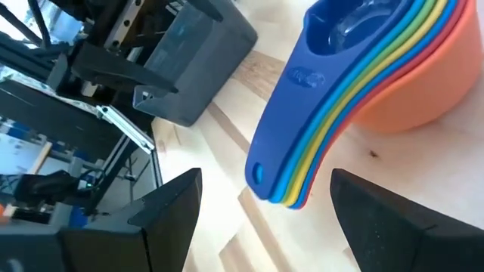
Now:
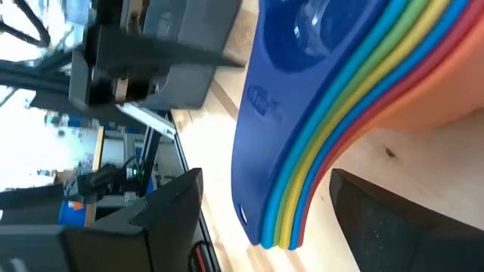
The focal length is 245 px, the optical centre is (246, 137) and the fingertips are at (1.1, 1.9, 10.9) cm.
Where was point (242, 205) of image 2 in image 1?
[260, 164]
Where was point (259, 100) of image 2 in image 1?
[299, 75]
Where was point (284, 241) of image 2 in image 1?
[291, 199]
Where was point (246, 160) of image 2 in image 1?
[273, 124]
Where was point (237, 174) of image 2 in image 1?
[261, 137]
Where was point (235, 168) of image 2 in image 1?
[261, 131]
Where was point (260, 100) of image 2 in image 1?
[300, 74]
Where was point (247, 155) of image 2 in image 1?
[276, 119]
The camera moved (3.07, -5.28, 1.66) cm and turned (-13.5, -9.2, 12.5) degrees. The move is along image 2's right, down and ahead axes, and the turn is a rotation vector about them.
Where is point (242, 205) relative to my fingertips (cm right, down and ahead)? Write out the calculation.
Match in image 1: (260, 164)
Lens distortion: small
With the camera's turn undone = (260, 164) rotated by (13.5, 9.2, -12.5) degrees = (299, 98)
Disparity in y = 98 - 205 = -107 px
Pixels from centre = 98 - 137 = -39 px
Depth = (focal length × move down - pixels from centre × move ahead) / disparity = (245 × (-5.28) - (-39) × 1.66) / (-107) = (-1293.6 - (-64.74)) / (-107) = -1228.86 / (-107) = 11.5 cm
Right of the camera = (x - centre x) × depth / focal length = (242 - 246) × 11.5 / 245 = -0.2 cm
Down from the camera = (y - centre y) × depth / focal length = (205 - 137) × 11.5 / 245 = 3.2 cm
Offset = (right, down, depth) - fingertips = (-0.2, 3.2, 11.5) - (1.1, 1.9, 10.9) = (-1.3, 1.3, 0.6) cm
Would the fingertips close on that exact spot? maybe
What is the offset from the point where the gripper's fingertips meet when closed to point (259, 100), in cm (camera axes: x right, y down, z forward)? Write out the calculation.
Match in image 1: (299, 75)
Lens distortion: small
With the camera's turn undone = (299, 75) rotated by (13.5, 9.2, -12.5) degrees = (326, -13)
Disparity in y = -13 - 100 = -113 px
Pixels from centre = -13 - 137 = -150 px
Depth = (focal length × move down - pixels from centre × move ahead) / disparity = (245 × (-5.28) - (-150) × 1.66) / (-113) = (-1293.6 - (-249)) / (-113) = -1044.6 / (-113) = 9.2 cm
Right of the camera = (x - centre x) × depth / focal length = (259 - 246) × 9.2 / 245 = 0.5 cm
Down from the camera = (y - centre y) × depth / focal length = (100 - 137) × 9.2 / 245 = -1.4 cm
Offset = (right, down, depth) - fingertips = (0.5, -1.4, 9.2) - (1.1, 1.9, 10.9) = (-0.6, -3.3, -1.7) cm
Would the fingertips close on that exact spot? no
